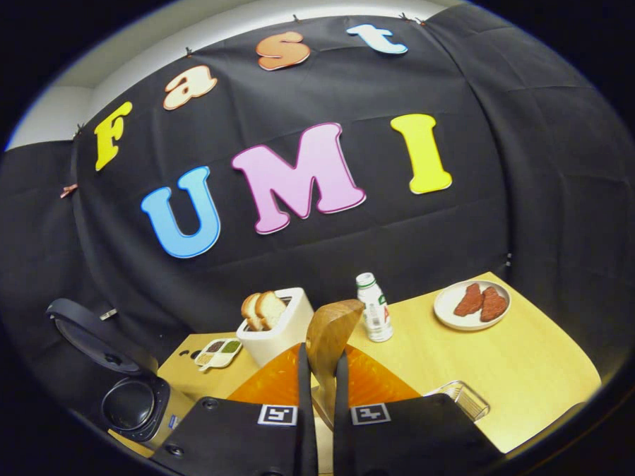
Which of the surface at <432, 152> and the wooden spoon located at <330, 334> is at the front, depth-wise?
the wooden spoon located at <330, 334>
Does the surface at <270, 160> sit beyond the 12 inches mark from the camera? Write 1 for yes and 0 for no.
1
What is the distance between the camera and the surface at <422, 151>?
25.1 inches
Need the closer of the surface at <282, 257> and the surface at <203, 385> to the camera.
the surface at <203, 385>
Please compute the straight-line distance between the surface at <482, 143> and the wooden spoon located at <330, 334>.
36.4 inches
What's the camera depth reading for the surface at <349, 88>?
23.6 inches
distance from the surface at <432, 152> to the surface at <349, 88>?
14.7 inches
